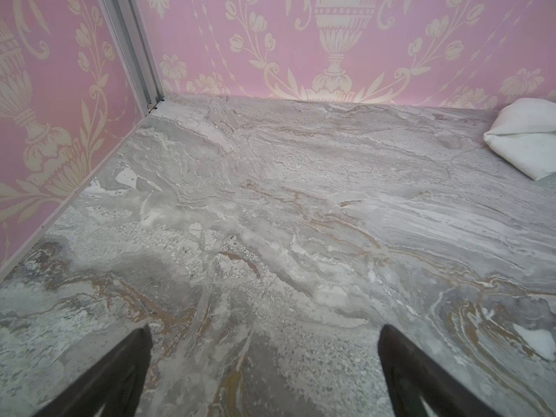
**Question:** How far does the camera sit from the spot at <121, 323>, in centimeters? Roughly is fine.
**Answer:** Around 15 centimeters

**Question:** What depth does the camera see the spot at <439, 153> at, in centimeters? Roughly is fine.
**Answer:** Around 29 centimeters

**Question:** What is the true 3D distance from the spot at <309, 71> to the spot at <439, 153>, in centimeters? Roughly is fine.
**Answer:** Around 23 centimeters

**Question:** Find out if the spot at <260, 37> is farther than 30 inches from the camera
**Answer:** No

